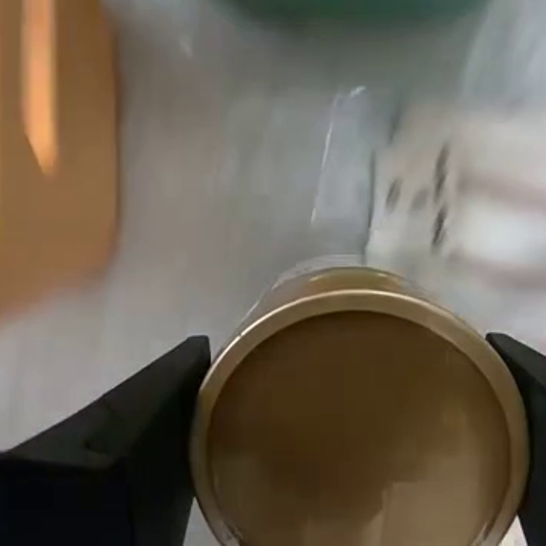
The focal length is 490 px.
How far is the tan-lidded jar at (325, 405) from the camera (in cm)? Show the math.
Real span ≈ 5.4 cm
Edges: (197, 405), (522, 405)
Span in the image = 522 − 197 = 325 px
Distance from the camera = focal length × real span / span in the image = 490 × 5.4 / 325 = 8.1 cm
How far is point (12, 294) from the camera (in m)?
0.132
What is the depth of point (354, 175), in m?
0.219
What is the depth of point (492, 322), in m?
0.208
